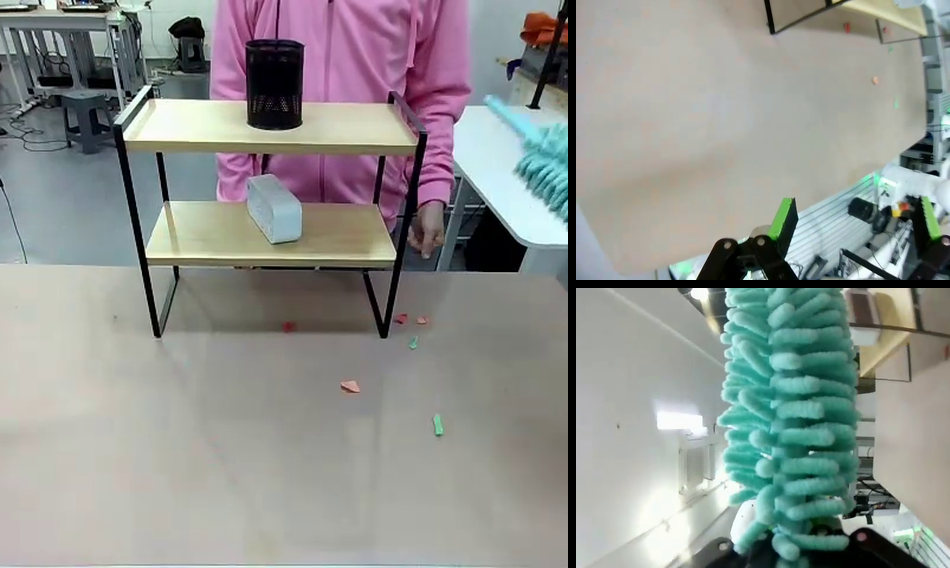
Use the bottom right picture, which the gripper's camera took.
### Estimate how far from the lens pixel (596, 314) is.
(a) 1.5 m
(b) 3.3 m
a

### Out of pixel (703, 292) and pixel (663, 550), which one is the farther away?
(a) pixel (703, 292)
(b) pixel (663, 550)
a

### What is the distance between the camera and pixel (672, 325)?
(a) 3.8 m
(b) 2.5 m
b

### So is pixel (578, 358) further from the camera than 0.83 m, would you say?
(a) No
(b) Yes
b

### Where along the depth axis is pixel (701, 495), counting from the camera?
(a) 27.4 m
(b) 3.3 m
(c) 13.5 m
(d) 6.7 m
b

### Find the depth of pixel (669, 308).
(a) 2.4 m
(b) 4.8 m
a

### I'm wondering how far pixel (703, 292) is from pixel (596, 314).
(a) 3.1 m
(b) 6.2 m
a

